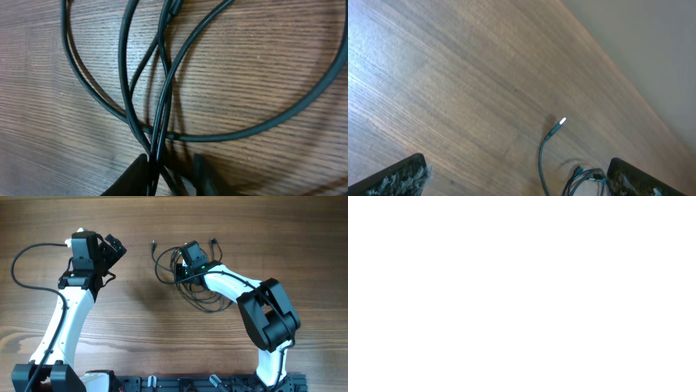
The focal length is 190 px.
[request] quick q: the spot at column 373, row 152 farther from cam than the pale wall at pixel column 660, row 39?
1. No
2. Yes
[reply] 1.
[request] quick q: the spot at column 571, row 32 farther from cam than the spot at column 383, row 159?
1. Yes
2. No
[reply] 1.
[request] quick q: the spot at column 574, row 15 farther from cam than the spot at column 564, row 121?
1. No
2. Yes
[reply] 2.
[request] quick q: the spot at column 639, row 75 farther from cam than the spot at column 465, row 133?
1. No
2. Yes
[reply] 2.
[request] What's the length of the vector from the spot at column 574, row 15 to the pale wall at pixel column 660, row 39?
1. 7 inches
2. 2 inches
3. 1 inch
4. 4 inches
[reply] 1.
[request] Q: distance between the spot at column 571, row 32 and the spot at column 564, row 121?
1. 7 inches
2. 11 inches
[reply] 1.
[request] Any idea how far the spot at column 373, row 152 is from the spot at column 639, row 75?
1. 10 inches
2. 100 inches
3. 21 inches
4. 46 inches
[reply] 3.
